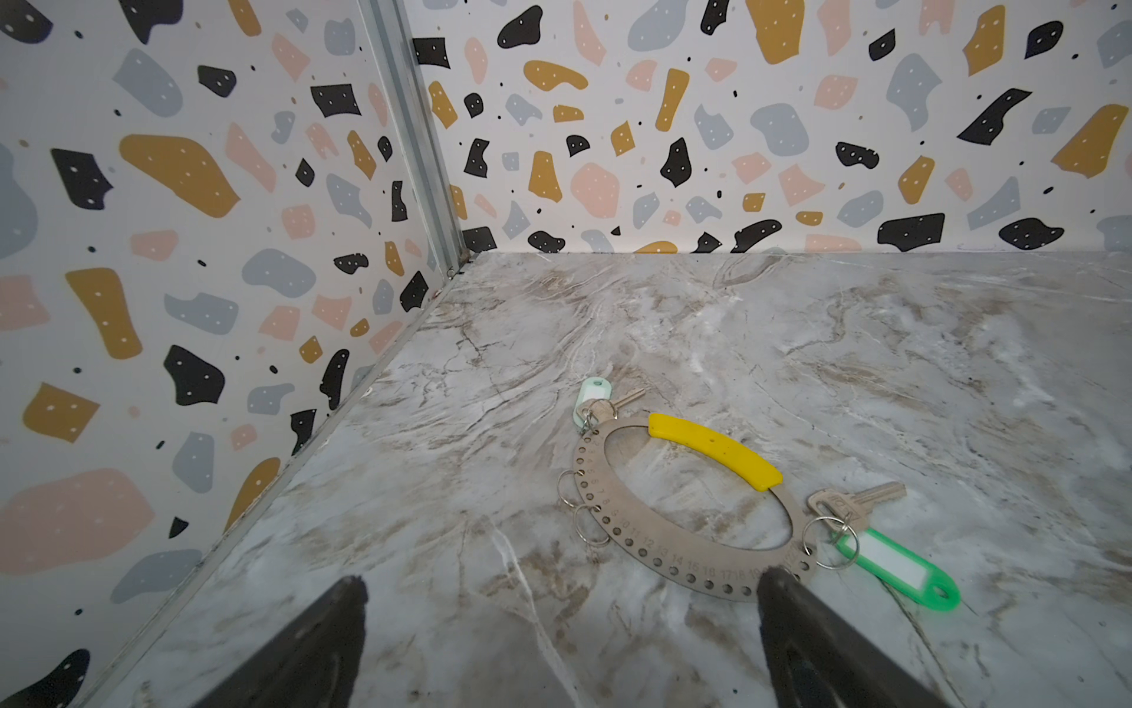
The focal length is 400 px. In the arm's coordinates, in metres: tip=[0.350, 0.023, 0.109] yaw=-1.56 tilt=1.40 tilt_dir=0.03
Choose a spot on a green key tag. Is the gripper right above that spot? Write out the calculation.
Green key tag: pixel (886, 559)
Where the gripper would land: below the image
Error right in the image ≈ 0.148 m
Error up in the image ≈ 0.055 m
Image right, in the arm's axes = (cos(yaw), sin(yaw)) = (cos(-1.56), sin(-1.56)) = (0.011, -1.000)
Image up, in the arm's axes = (-sin(yaw), cos(yaw)) = (1.000, 0.011)
Move = error right × image right + error up × image up = 0.148 × (0.011, -1.000) + 0.055 × (1.000, 0.011) = (0.057, -0.147) m
New position = tip + move = (0.350, 0.023) + (0.057, -0.147) = (0.407, -0.124) m
Distance to move = √(0.057² + (-0.147)²) = 0.158 m
Lined up (within 0.02 m)? 0.158 ≥ 0.02, so no
